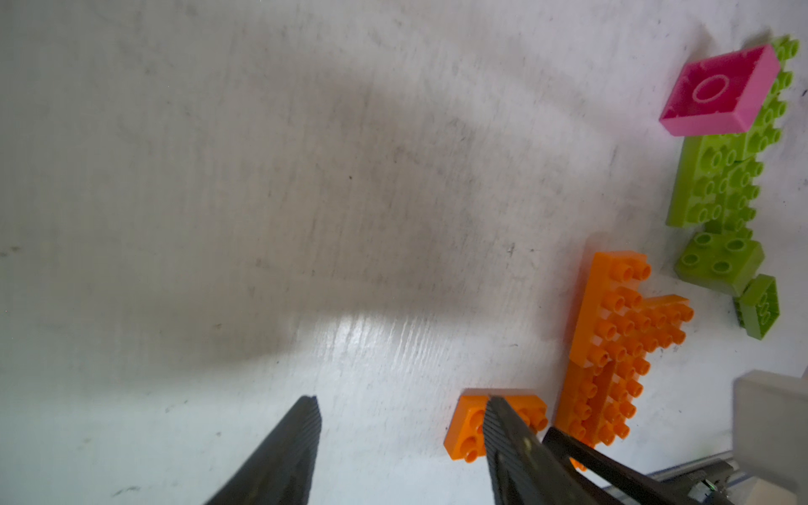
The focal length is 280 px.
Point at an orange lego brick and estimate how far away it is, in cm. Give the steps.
Position in the image: (612, 300)
Edge pixels: (595, 366), (626, 251)
Apparent span = √((626 - 595)² + (366 - 251)²) = 119 px
Actual span ≈ 6.3 cm
Depth = focal length · actual span / apparent span = 280 · 6.3 / 119 = 14.8 cm
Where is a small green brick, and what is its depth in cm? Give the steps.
Position in the image: (719, 261)
Edge pixels: (711, 289), (727, 234)
Apparent span = √((727 - 711)² + (289 - 234)²) = 57 px
Actual span ≈ 3.7 cm
Depth = focal length · actual span / apparent span = 280 · 3.7 / 57 = 18.2 cm
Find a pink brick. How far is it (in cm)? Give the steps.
Position in the image: (722, 86)
Edge pixels: (712, 57), (729, 133)
Apparent span = √((729 - 712)² + (133 - 57)²) = 78 px
Actual span ≈ 3.8 cm
Depth = focal length · actual span / apparent span = 280 · 3.8 / 78 = 13.6 cm
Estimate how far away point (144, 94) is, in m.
0.079
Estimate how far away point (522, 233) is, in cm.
14.4
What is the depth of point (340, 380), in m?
0.126
